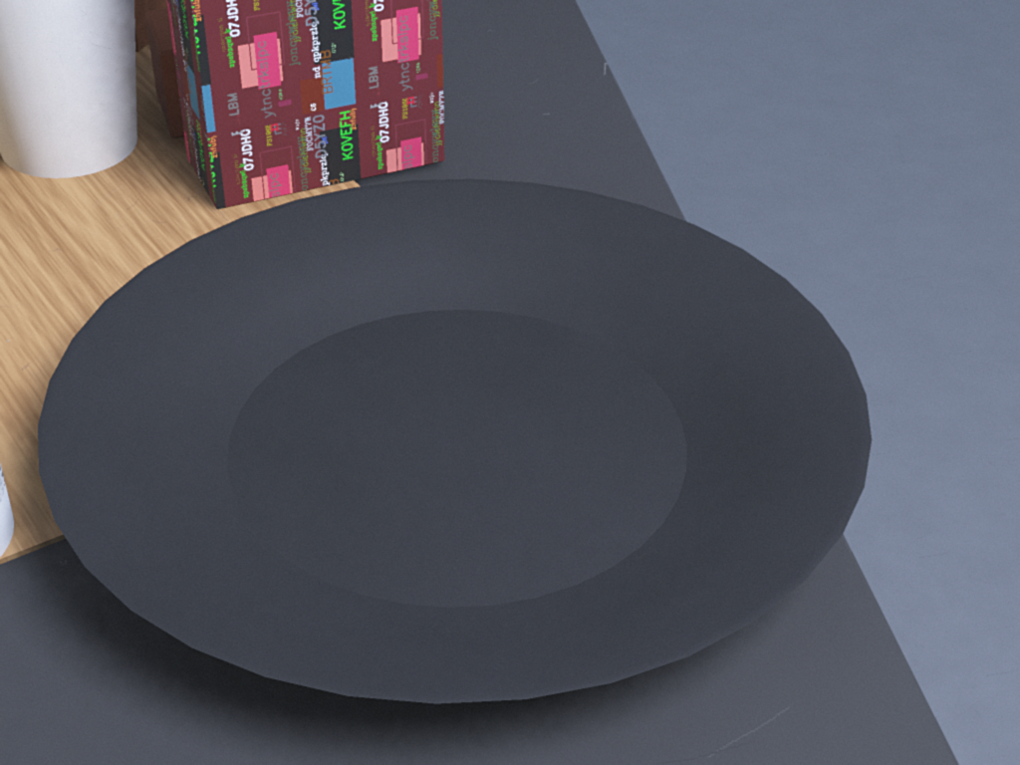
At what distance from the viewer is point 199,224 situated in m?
0.58

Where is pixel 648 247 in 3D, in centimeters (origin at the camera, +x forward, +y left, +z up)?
(53.9, -4.8, 4.6)

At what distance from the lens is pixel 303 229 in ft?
1.78

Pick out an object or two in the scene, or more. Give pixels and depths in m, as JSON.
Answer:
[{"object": "plate", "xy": [454, 440], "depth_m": 0.480}]

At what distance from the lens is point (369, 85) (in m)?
0.59

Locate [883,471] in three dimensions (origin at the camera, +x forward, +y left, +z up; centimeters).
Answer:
(185.9, -44.1, -10.5)

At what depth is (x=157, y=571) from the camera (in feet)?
1.36

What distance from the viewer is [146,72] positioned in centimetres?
68.0

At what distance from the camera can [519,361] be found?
1.681 ft

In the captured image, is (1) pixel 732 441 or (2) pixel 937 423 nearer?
(1) pixel 732 441

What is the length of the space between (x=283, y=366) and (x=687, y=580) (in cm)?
16.0

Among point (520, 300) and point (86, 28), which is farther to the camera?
point (86, 28)

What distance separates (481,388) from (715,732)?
0.15 meters

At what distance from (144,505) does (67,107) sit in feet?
0.69

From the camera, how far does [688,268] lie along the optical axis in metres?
0.53

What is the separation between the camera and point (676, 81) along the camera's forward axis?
8.677 ft

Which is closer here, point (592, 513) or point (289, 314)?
point (592, 513)

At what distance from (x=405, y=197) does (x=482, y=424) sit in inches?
4.29
